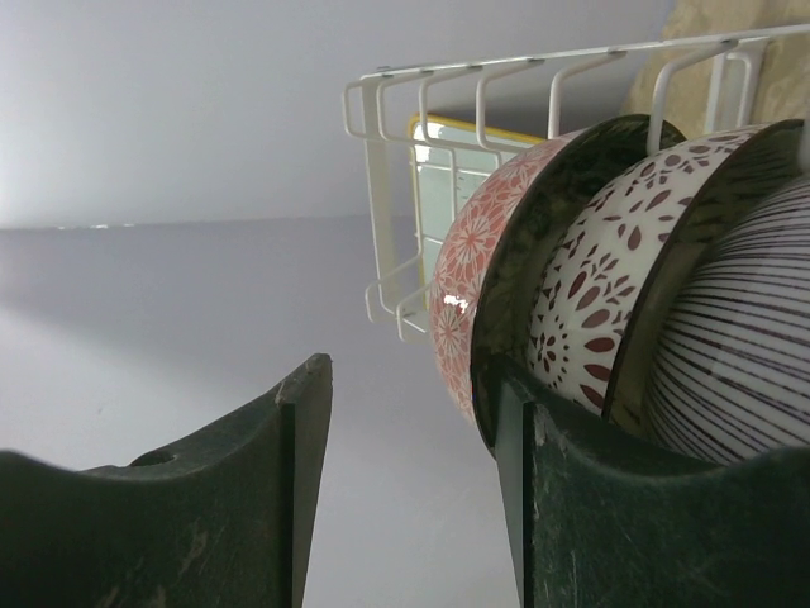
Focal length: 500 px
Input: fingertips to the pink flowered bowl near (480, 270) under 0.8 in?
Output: No
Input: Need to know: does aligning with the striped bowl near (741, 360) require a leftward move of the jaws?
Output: No
